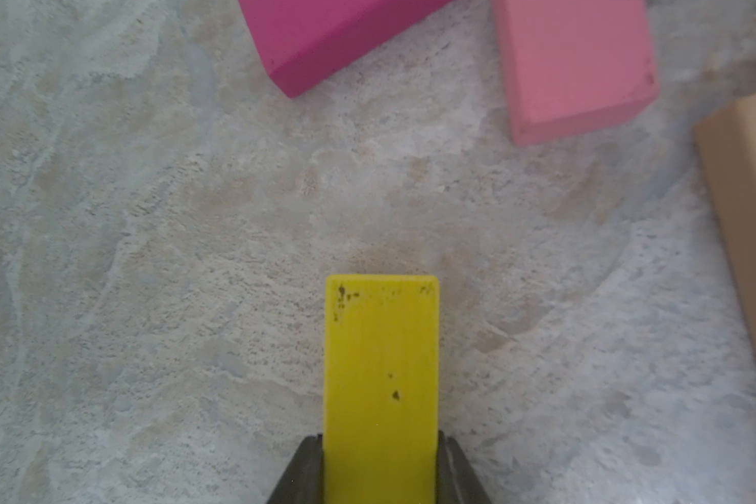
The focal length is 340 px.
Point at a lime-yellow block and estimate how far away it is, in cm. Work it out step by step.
Pixel: (381, 310)
Endpoints: (323, 411), (437, 412)
Apparent span = √((437 − 323)² + (412 − 411)²) = 114 px
Real span ≈ 2.6 cm
Depth = focal length × real span ÷ apparent span = 340 × 2.6 ÷ 114 = 7.8 cm
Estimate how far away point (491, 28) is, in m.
0.09
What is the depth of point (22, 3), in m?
0.12
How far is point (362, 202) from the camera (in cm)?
9.6
